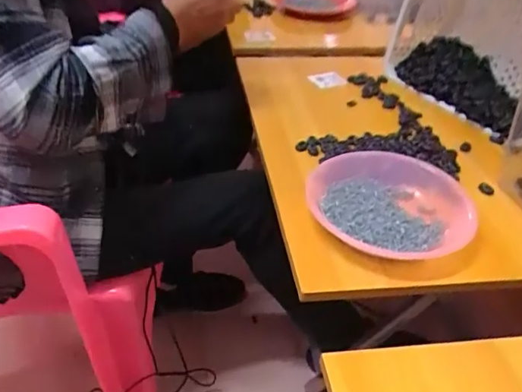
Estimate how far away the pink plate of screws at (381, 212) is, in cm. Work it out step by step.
Endpoints: (305, 188), (478, 223)
Real size ≈ 21.4 cm
Size in pixels = sqrt((478 - 305)^2 + (223 - 188)^2) = 177 px
Focal length ≈ 500 px
Distance from the camera = focal length * real size / size in pixels = 500 * 21.4 / 177 = 60.5 cm
